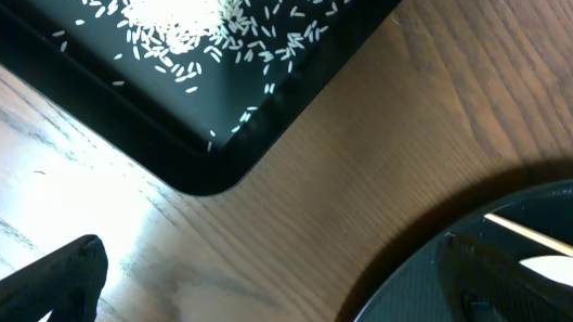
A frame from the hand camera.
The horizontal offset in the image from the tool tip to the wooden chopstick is 23.2 cm to the right.
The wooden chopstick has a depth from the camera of 27.1 cm.
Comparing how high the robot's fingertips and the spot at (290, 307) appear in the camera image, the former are higher.
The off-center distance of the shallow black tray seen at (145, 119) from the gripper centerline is 7.2 cm to the left.
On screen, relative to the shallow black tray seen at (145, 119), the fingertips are lower.
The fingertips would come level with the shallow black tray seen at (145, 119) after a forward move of 11.2 cm.
